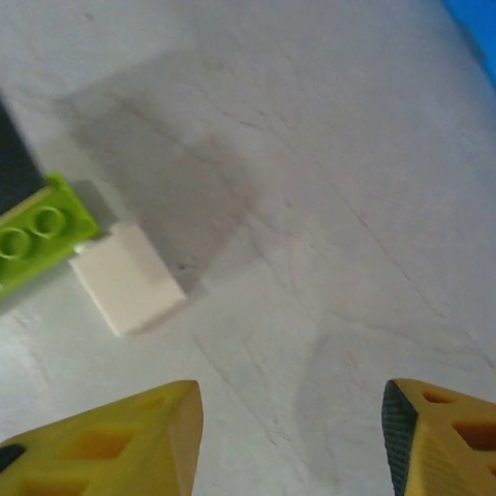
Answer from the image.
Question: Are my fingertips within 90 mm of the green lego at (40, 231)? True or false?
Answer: False

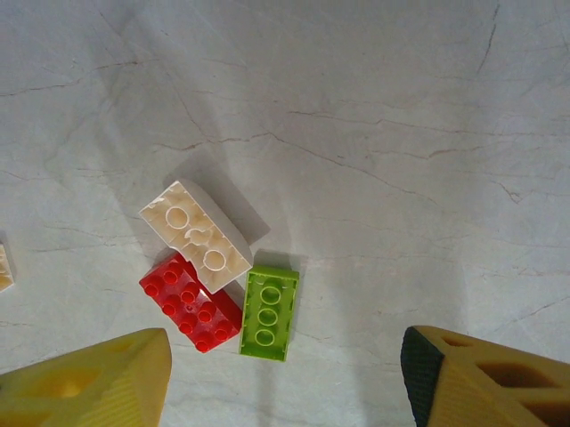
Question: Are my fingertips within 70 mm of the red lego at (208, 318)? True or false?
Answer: False

